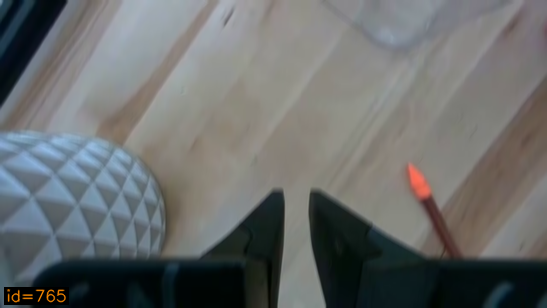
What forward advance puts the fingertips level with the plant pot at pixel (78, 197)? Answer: 1.5 centimetres.
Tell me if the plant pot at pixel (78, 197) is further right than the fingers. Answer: Nope.
